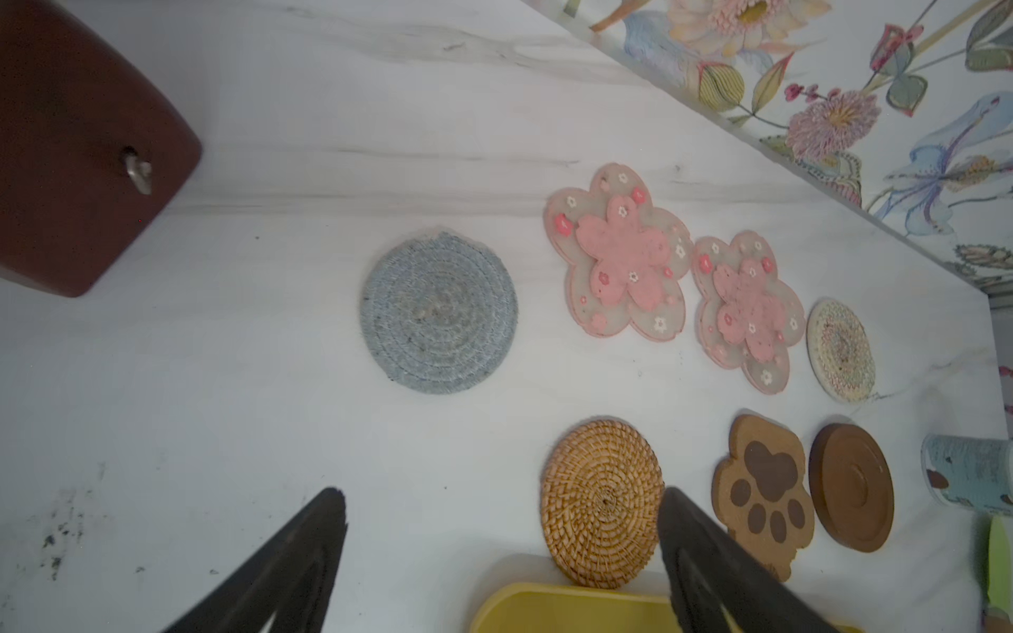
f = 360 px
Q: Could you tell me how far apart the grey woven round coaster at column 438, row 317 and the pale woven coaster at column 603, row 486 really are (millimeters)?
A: 168 millimeters.
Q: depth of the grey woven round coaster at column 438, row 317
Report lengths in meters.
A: 0.242 meters.
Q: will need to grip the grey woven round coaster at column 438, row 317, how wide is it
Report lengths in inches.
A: 4.2 inches.
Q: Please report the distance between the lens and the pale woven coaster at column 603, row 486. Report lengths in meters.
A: 0.263 meters.
